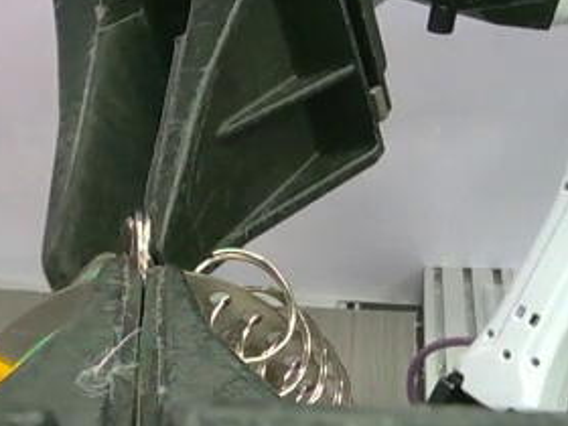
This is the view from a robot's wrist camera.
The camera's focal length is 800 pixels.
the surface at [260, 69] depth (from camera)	19 centimetres
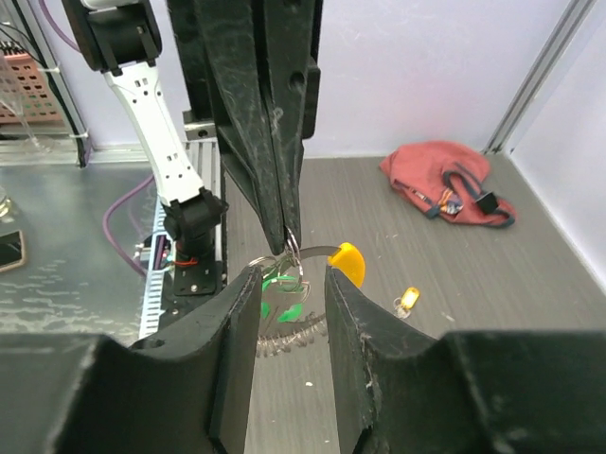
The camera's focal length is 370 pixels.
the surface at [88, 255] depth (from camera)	66 centimetres
